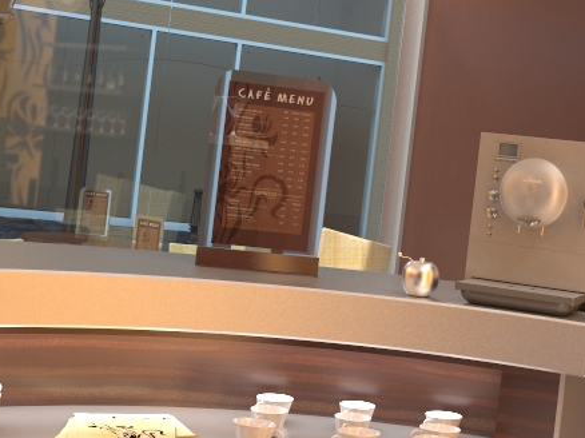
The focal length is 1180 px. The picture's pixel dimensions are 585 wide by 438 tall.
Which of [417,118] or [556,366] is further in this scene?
[417,118]

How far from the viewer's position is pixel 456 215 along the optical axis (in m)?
7.10

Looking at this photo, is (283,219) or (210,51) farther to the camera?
(210,51)

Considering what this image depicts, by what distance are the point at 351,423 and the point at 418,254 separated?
5.34 metres

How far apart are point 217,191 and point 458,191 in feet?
15.5

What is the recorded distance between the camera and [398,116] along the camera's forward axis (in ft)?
25.5

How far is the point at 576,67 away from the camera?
235 inches

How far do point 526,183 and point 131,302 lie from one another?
30.8 inches

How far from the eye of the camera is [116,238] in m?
7.20

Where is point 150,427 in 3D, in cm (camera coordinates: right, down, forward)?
(-25, 37, 218)

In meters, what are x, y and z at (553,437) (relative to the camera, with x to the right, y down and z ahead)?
(0.50, 0.42, 2.25)

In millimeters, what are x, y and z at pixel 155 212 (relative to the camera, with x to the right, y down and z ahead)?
(-819, -39, 7263)

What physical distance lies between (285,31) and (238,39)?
312mm

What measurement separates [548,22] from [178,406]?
441 centimetres

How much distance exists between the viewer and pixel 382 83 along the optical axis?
25.3 ft

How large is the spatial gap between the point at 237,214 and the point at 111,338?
1.20 feet

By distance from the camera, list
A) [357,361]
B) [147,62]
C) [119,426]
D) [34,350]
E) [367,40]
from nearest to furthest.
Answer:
1. [119,426]
2. [34,350]
3. [357,361]
4. [147,62]
5. [367,40]

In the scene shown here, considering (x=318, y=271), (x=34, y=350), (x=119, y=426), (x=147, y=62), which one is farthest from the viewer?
(x=147, y=62)

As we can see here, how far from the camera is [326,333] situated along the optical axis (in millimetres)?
2280

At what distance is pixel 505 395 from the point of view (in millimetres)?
2278

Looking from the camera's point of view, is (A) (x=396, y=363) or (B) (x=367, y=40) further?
(B) (x=367, y=40)

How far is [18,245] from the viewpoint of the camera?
8.30 ft

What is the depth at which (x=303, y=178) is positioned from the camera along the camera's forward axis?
2519 millimetres
